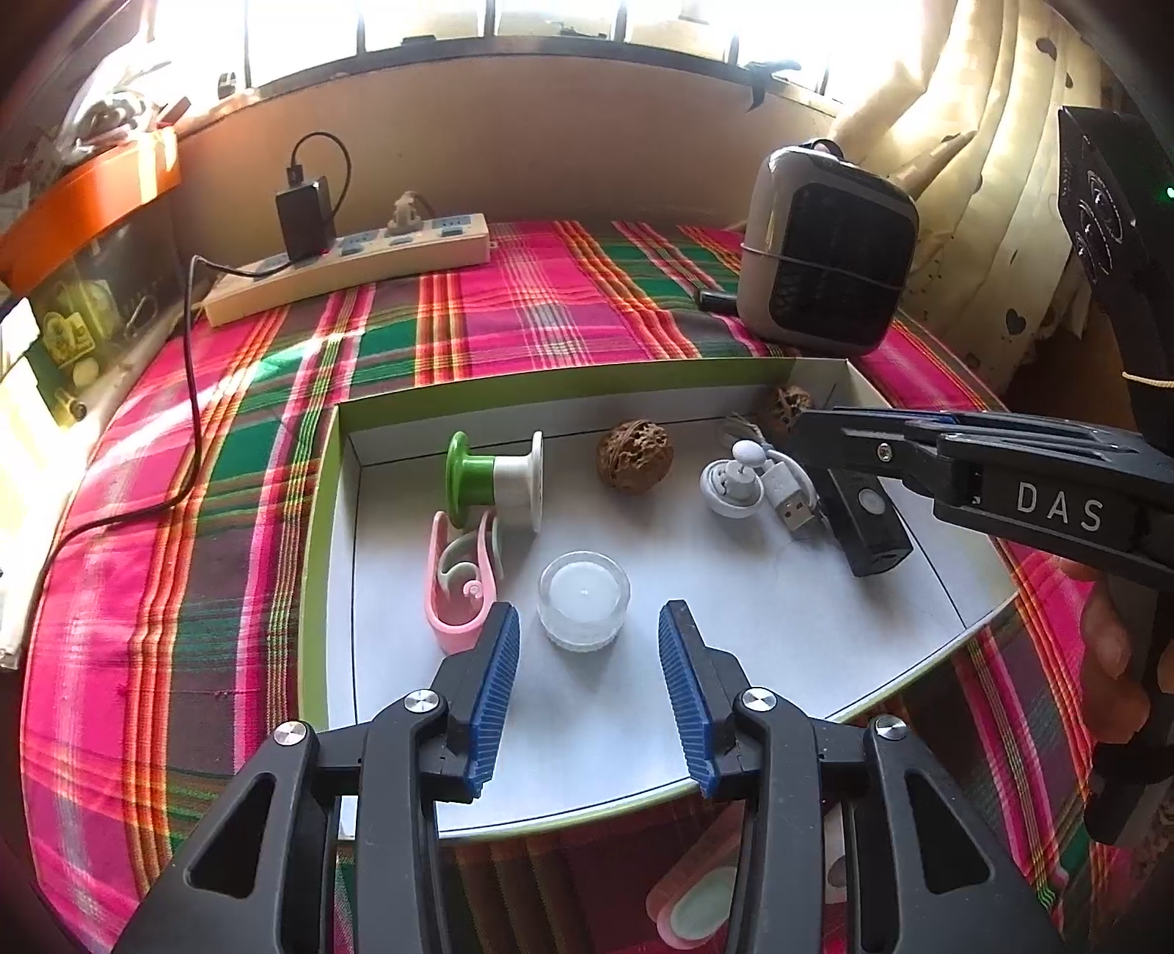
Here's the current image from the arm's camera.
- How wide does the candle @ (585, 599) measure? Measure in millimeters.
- roughly 26 millimeters
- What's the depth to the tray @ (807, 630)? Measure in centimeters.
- I'd estimate 14.4 centimeters.
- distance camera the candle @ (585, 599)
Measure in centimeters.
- Maybe 12.8 centimeters.
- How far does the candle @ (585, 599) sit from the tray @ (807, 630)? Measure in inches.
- About 3.3 inches.
